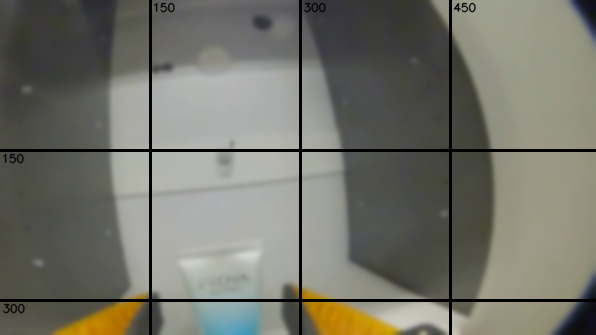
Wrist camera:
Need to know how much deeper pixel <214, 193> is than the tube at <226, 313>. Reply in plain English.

24.3 centimeters behind.

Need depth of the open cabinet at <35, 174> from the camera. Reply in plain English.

Roughly 15.2 centimeters.

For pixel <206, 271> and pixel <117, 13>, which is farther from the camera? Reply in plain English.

Farther: pixel <117, 13>

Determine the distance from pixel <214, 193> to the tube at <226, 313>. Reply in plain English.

The distance is about 26.5 centimeters.

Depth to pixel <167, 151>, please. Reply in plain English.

Somewhere near 37.4 centimeters.

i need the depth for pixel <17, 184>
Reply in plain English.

Somewhere near 12.5 centimeters.

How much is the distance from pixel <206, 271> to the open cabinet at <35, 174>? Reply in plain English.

18.5 centimeters or so.

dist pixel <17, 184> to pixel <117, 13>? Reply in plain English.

It comes to 46.7 centimeters.

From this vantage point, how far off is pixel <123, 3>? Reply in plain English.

That's 37.2 centimeters.

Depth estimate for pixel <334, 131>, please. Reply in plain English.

45.6 centimeters from the camera.

